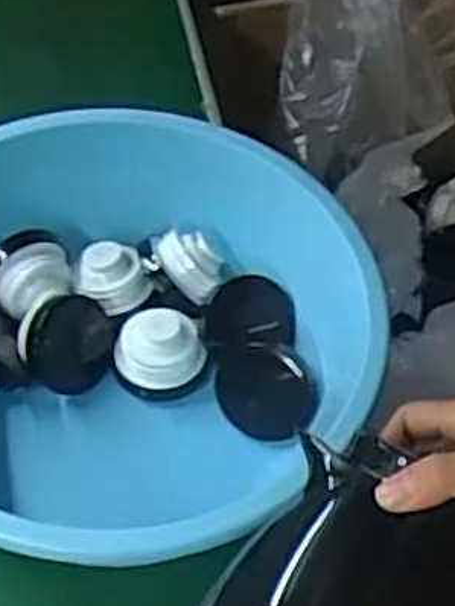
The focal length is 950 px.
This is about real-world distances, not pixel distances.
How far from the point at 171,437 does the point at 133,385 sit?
5.1 cm

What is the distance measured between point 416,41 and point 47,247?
0.56 meters

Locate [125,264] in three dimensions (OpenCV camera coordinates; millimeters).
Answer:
(-81, -30, 762)

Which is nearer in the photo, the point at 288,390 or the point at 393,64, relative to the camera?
the point at 288,390

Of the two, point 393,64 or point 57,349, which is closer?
point 57,349

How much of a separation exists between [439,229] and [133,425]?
0.57 metres

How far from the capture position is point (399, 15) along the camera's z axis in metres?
1.10

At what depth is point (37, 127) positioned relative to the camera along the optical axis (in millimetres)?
728

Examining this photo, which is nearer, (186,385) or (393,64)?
(186,385)

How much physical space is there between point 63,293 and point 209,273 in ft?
0.38

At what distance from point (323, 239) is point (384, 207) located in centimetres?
41.5

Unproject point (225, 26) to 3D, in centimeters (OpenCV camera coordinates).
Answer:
(-0.3, -30.7, 111.9)

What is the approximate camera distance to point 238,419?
0.75 m

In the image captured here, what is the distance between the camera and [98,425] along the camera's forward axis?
73.5 centimetres

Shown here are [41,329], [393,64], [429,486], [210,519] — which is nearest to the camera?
[429,486]

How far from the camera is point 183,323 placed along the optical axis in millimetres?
749

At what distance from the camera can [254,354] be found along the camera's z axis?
0.76 metres

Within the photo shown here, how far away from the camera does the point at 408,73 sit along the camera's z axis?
1104mm

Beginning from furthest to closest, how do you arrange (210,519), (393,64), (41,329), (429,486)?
(393,64) > (41,329) > (210,519) > (429,486)

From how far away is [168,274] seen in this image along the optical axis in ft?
2.48

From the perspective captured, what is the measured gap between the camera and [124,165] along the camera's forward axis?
0.76 meters

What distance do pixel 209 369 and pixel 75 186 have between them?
0.18m

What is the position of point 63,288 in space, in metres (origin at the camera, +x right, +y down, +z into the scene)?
(-0.128, -0.011, 0.743)
